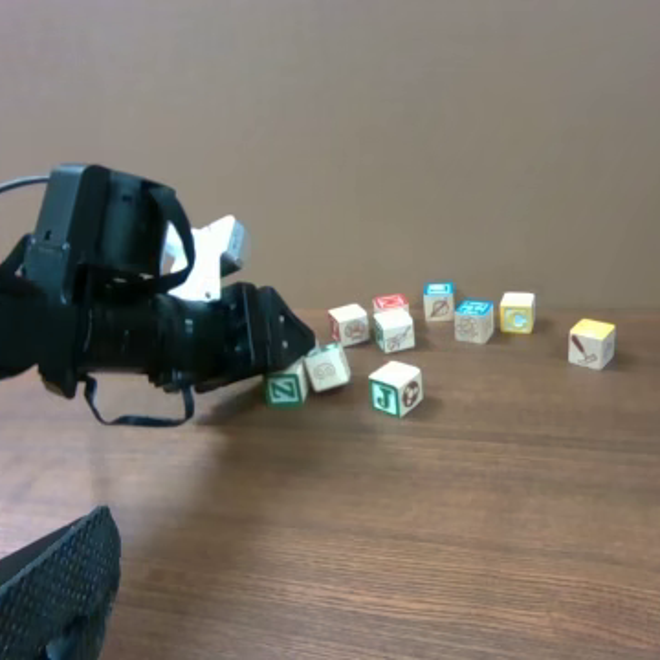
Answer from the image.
Please report the left/right offset of the whitish wooden cube at (395, 382) from the gripper. Measure in cm.
Left 1.2 centimeters
would 10 centimeters of forward travel leave the gripper short of the whitish wooden cube at (395, 382)
Yep
